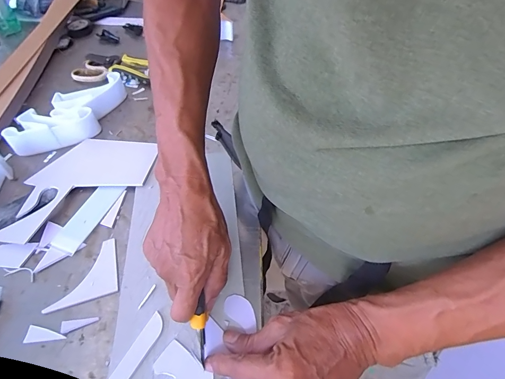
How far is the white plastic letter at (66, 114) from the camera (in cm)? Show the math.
Opposite edges: (3, 138), (126, 92)
Actual size ≈ 22.2 cm
Size in pixels = √((126 − 3)² + (138 − 92)²) = 131 px
Focal length ≈ 330 px
Depth = focal length × actual size / size in pixels = 330 × 22.2 / 131 = 55.9 cm
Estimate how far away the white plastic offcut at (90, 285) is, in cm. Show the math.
Opposite edges: (114, 238), (46, 314)
Actual size ≈ 11.9 cm
Size in pixels = √((114 − 46)² + (314 − 238)²) = 102 px
Depth = focal length × actual size / size in pixels = 330 × 11.9 / 102 = 38.5 cm
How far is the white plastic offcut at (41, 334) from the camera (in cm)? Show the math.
Opposite edges: (22, 342), (66, 337)
Actual size ≈ 4.6 cm
Size in pixels = √((66 − 22)² + (342 − 337)²) = 44 px
Depth = focal length × actual size / size in pixels = 330 × 4.6 / 44 = 34.5 cm
